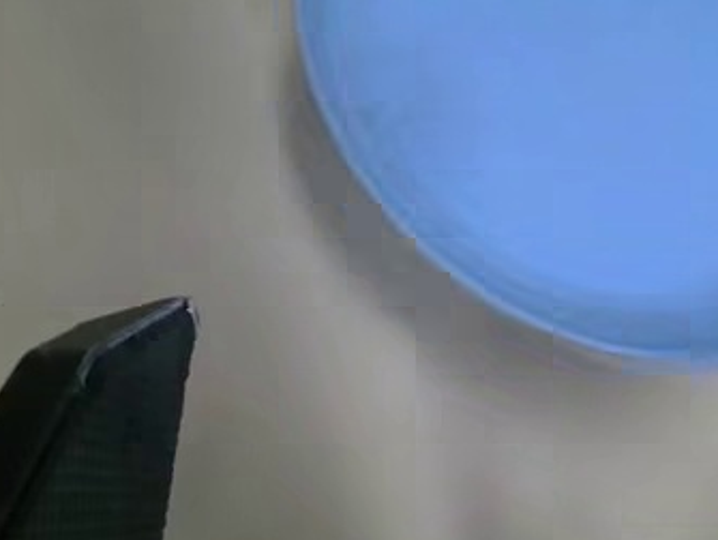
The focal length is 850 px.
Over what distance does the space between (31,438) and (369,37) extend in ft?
0.607

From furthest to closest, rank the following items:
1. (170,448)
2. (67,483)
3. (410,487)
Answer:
(410,487) > (170,448) > (67,483)

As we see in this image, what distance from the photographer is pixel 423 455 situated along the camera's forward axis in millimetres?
234

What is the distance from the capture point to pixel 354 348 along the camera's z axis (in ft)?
0.759

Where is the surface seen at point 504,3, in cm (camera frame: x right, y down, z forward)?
(4.3, -7.8, 24.6)

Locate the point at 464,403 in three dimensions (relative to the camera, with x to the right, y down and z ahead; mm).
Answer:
(31, 39, 245)

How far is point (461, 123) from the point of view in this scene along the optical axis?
0.764 ft

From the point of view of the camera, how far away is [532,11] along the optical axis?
0.809 ft

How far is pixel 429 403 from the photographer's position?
23.9 centimetres

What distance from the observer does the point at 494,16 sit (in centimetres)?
24.4

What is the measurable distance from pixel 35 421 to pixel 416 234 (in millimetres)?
156

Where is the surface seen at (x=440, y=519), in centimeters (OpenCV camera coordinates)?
(2.3, 6.9, 23.1)

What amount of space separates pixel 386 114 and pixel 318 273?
4.7 cm

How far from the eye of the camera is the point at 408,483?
230 mm

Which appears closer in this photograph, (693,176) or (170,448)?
(170,448)

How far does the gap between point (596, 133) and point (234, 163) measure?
0.334ft

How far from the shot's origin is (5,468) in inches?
2.53

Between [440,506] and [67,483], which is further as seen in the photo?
[440,506]

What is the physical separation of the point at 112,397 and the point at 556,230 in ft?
0.557

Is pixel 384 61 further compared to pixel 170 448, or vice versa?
pixel 384 61

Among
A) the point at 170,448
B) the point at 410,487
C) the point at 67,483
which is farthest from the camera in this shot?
the point at 410,487

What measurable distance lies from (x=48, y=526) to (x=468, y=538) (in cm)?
18.6

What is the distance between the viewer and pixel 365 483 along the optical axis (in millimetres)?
223
